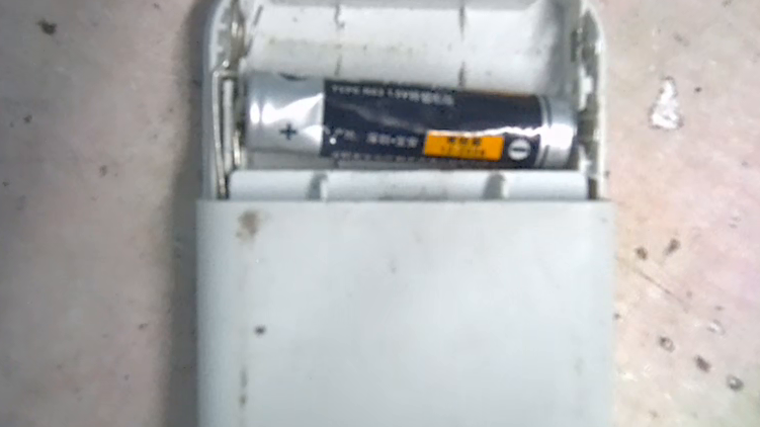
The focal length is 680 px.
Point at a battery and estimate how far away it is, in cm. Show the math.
Pixel: (327, 118)
Opposite edges: (244, 112), (576, 137)
Span in pixels = sqrt((576 - 244)^2 + (137 - 112)^2) = 333 px
Real span: about 4.4 cm
Distance from the camera = focal length * real span / span in pixels = 680 * 4.4 / 333 = 9.0 cm
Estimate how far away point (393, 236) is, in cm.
8.4
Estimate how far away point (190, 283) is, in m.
0.10
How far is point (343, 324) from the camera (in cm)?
8.3
